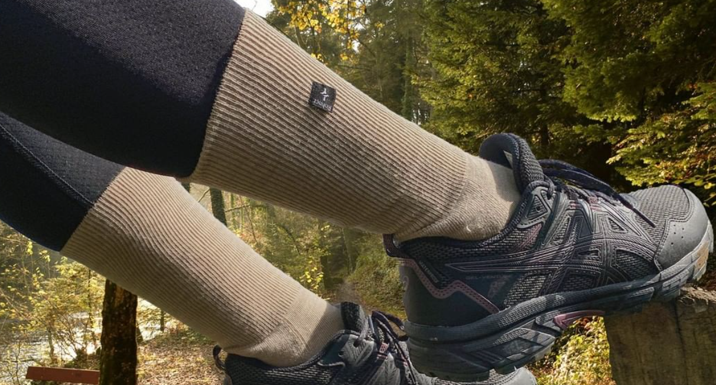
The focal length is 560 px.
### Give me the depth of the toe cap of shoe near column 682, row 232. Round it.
21 inches, roughly.

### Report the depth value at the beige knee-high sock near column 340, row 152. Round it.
Maybe 16 inches.

